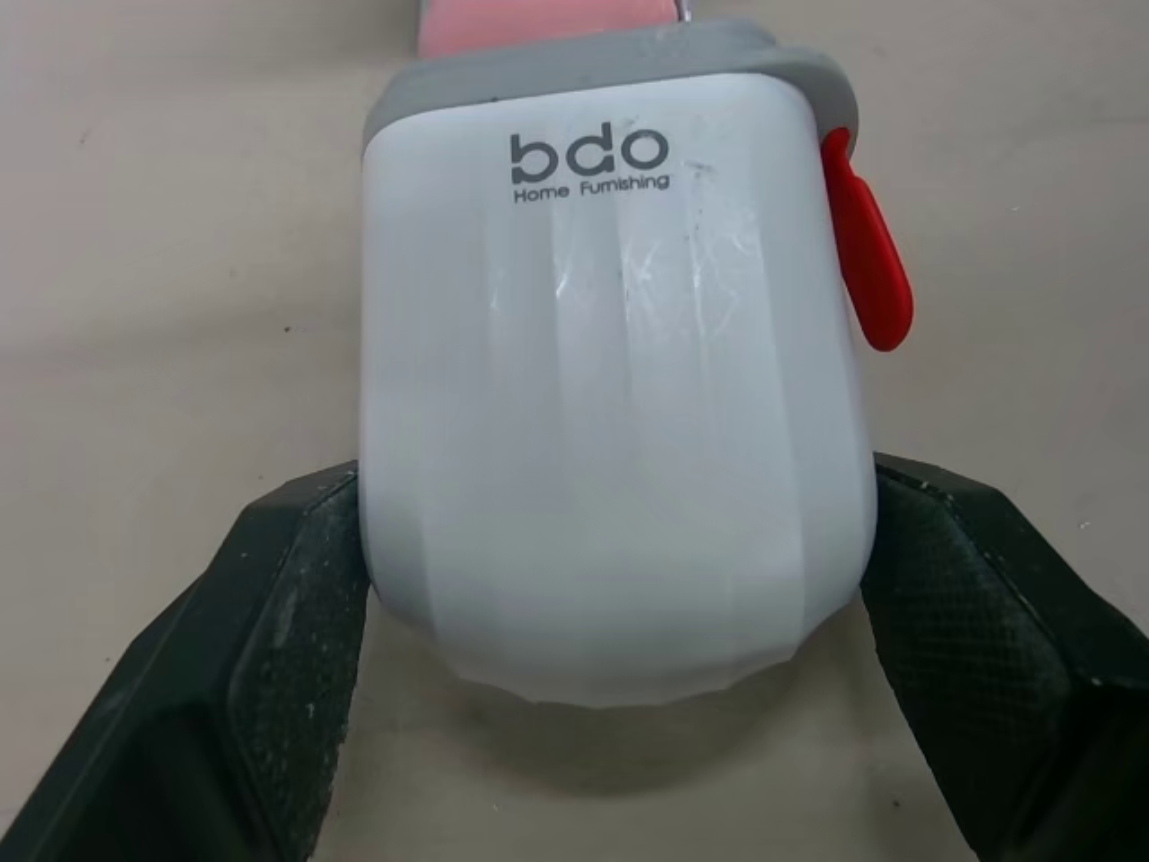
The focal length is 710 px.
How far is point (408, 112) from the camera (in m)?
0.09
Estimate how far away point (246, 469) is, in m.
0.12
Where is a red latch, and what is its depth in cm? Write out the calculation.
Position in the image: (868, 243)
Opposite edges: (825, 138), (899, 344)
Size in the image = √((899 - 825)² + (344 - 138)²) = 219 px
Physical size ≈ 3.1 cm
Depth = focal length · physical size / size in the image = 710 · 3.1 / 219 = 10.1 cm
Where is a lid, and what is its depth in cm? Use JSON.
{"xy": [611, 395], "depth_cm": 7.6}
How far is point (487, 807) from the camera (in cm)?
9.4
